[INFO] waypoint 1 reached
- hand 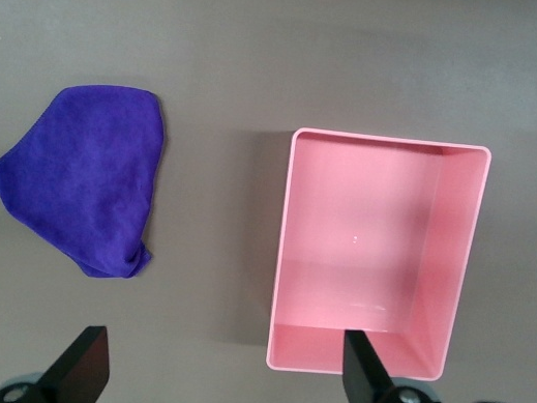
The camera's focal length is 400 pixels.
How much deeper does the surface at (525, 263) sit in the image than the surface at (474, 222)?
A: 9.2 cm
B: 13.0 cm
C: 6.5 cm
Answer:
B
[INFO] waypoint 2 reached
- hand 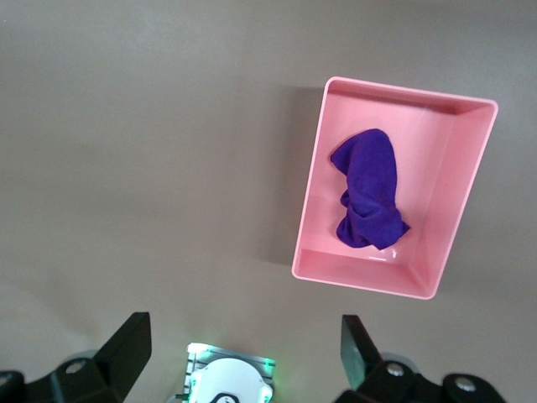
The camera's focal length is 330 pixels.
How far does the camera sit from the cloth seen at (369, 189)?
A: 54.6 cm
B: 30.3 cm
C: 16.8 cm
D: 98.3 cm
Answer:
A
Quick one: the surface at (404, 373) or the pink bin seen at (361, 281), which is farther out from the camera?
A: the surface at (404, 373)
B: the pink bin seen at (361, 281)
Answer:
B
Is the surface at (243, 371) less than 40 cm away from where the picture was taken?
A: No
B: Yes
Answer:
A
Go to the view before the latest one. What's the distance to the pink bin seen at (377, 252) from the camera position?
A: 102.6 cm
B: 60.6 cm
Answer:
B
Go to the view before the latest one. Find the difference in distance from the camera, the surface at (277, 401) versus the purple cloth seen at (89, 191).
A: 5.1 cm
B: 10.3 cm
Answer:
B
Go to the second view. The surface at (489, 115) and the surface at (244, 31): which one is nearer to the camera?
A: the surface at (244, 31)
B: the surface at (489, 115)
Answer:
B
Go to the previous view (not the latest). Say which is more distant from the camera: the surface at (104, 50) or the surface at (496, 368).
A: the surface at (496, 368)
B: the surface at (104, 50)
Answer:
A
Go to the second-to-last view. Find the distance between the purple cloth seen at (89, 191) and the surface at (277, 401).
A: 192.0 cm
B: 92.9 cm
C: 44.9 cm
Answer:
C
